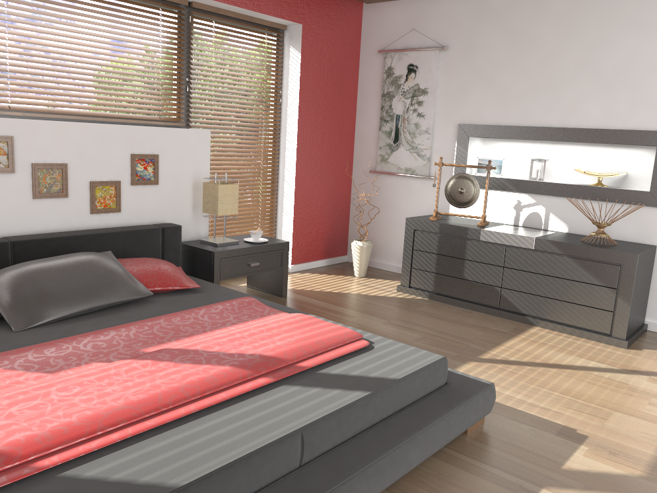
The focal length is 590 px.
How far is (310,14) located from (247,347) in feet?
11.4

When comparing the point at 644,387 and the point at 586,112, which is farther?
the point at 586,112

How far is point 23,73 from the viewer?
343 cm

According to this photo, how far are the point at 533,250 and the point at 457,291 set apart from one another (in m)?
0.66

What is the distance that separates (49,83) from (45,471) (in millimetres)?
2810

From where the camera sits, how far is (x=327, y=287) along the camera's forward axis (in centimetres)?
477

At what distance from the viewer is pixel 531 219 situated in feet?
15.0

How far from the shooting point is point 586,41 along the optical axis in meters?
4.18

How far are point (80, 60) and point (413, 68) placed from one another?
8.92 feet

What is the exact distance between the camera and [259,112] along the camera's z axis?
487cm

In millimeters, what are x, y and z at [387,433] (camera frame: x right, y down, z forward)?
(209, 657, 2064)

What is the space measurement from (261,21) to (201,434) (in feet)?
12.4

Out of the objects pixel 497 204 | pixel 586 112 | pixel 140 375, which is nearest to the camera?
pixel 140 375

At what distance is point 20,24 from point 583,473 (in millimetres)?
3721

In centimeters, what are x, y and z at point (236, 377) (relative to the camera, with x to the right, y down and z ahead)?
(-33, 46, 207)

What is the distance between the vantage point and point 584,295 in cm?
382

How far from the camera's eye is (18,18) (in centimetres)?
343

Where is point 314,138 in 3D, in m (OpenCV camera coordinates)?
(-0.12, -0.95, 5.17)

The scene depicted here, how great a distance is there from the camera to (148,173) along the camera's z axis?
386 centimetres

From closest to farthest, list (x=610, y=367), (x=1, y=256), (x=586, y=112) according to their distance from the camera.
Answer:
(x=1, y=256) < (x=610, y=367) < (x=586, y=112)

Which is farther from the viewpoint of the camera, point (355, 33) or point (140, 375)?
point (355, 33)

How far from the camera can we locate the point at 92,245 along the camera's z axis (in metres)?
3.44

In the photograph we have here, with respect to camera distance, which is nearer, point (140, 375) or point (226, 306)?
point (140, 375)
